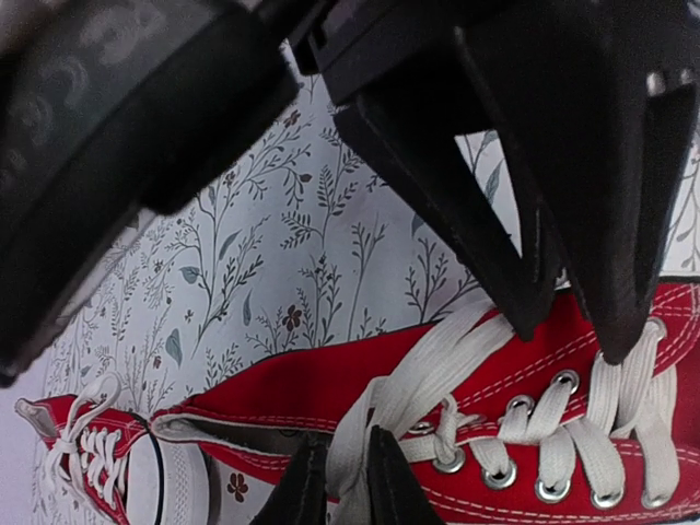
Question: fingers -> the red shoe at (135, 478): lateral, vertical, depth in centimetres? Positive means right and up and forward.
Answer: [-11.7, -9.2, +2.8]

